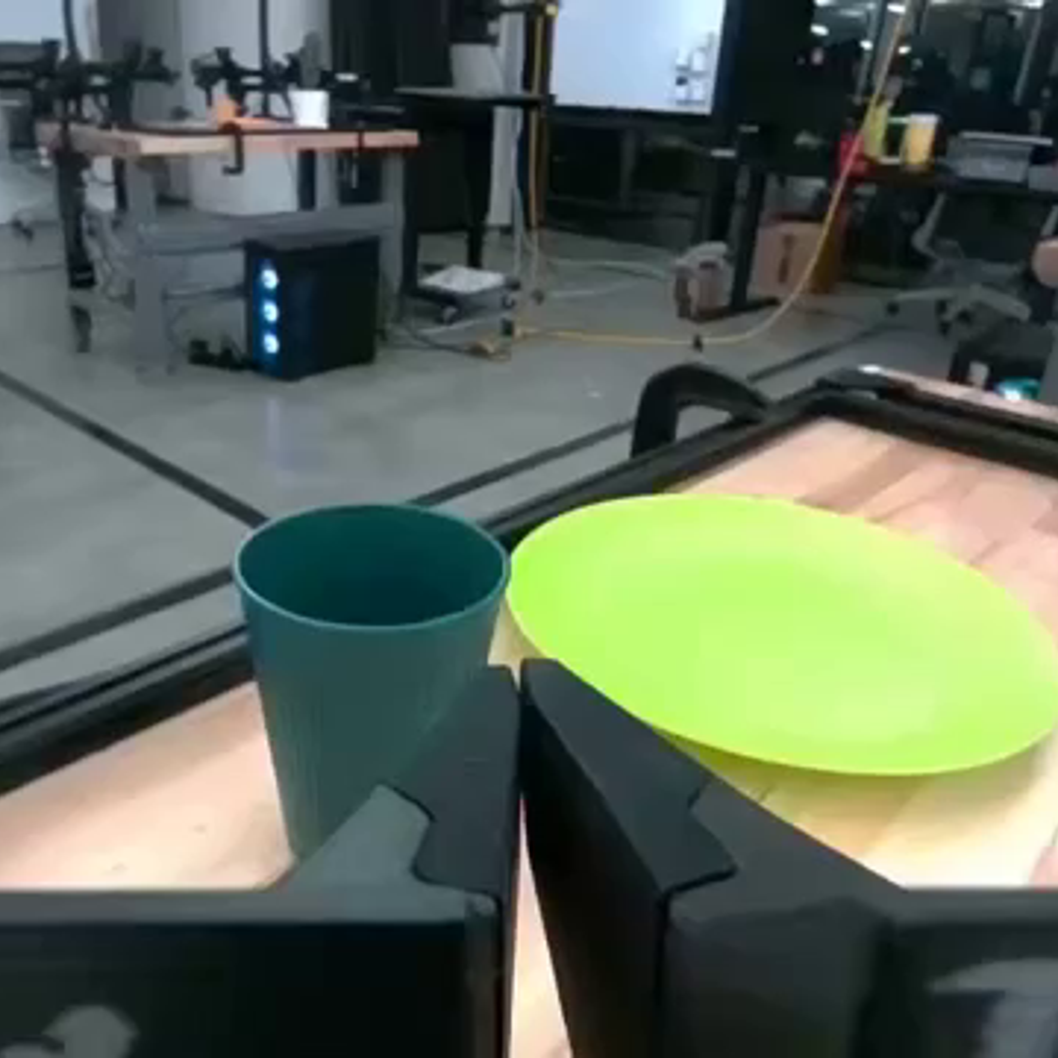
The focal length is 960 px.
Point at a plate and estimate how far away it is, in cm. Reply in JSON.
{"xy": [774, 627], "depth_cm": 46.5}
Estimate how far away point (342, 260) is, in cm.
341.9
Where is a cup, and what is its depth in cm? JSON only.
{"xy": [374, 583], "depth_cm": 31.5}
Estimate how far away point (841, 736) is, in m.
0.386
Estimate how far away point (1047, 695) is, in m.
0.392
